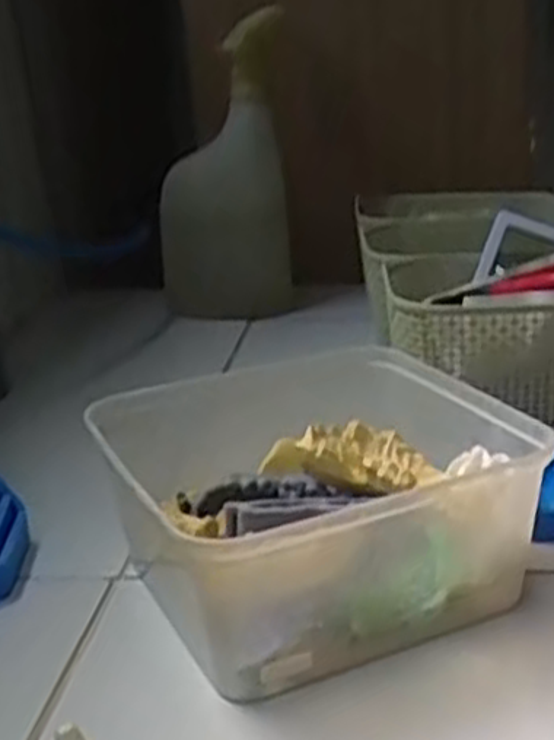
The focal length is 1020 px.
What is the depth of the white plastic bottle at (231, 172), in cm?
83.4
